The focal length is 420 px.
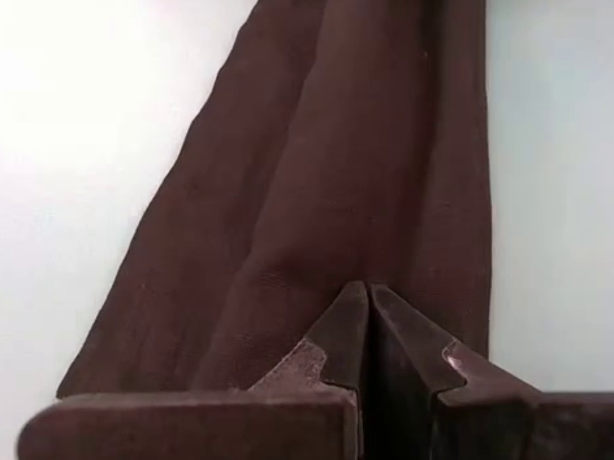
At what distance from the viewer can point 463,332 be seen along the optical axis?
0.393ft

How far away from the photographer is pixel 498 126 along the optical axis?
151 millimetres

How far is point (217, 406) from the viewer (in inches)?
1.40

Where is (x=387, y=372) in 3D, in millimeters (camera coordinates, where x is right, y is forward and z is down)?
(16, 82, 28)

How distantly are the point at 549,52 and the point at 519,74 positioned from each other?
16 mm

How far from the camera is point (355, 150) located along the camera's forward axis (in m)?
0.141

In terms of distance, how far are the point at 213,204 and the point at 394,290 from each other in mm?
74

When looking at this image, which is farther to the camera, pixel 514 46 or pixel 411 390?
pixel 514 46

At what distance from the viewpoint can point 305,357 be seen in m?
0.069

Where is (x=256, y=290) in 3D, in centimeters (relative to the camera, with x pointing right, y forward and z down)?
(-1.5, 13.3, 1.9)

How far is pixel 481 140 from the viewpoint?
0.146 meters

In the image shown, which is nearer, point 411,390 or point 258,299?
point 411,390

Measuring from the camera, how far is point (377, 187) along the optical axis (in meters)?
0.138

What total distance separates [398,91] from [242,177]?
65 mm

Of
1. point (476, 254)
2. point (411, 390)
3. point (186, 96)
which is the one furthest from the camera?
point (186, 96)

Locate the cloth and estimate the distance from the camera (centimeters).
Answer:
(338, 168), 13.9 centimeters

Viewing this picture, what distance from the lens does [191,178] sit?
0.535ft

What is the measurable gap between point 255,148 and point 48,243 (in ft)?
0.279
